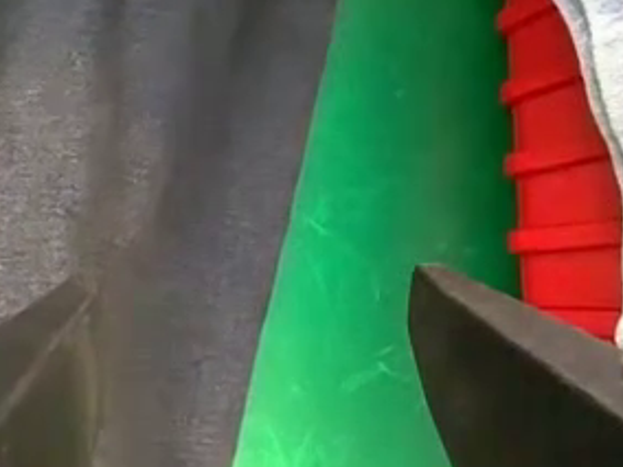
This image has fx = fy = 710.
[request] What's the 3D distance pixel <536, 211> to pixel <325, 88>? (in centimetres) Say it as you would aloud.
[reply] ten centimetres
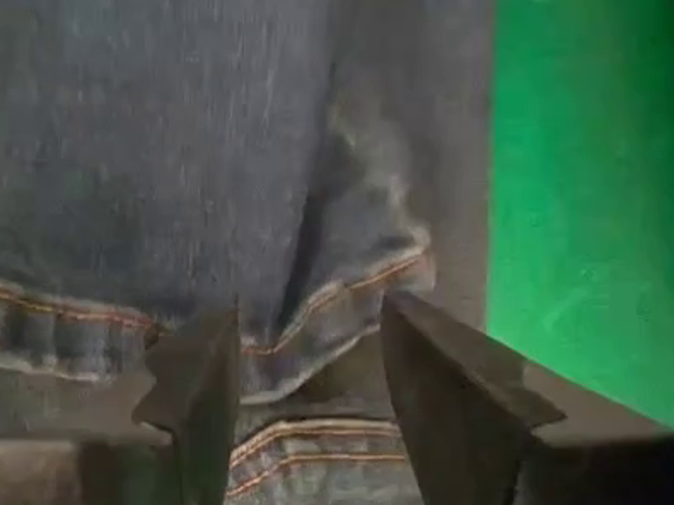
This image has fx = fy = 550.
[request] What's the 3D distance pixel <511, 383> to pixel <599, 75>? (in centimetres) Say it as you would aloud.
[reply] eighteen centimetres
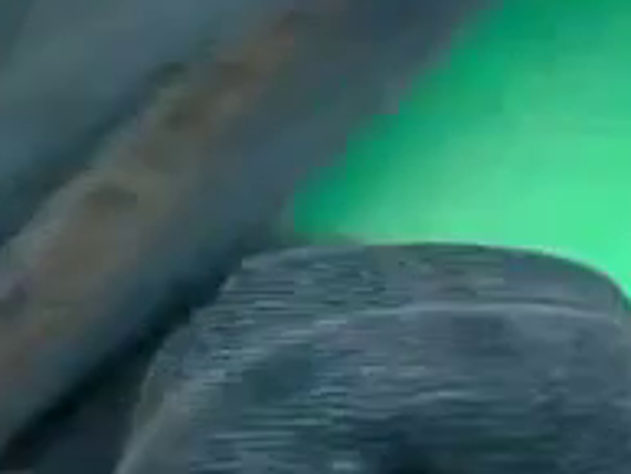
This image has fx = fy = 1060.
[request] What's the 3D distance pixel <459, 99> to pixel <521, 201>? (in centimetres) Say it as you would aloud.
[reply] three centimetres
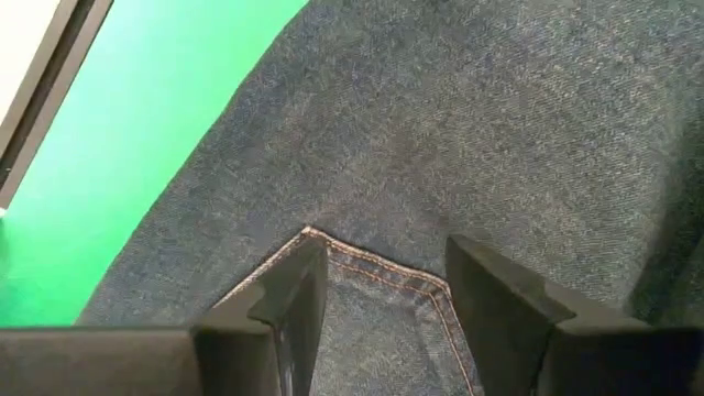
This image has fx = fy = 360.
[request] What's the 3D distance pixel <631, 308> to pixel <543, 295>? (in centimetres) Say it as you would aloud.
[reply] twelve centimetres
